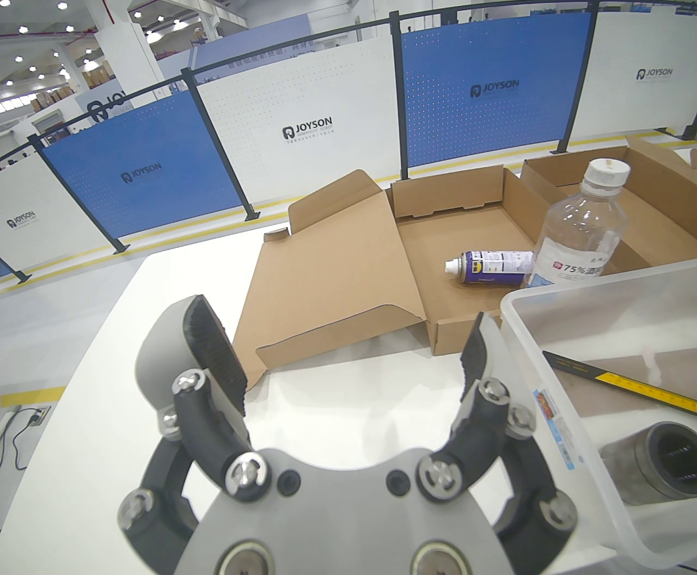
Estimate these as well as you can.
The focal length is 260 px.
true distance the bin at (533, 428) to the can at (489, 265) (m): 0.30
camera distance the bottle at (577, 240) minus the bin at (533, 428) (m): 0.14
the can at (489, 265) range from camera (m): 0.34
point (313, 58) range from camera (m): 1.73
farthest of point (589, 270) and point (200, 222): point (200, 222)
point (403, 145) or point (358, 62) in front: point (358, 62)
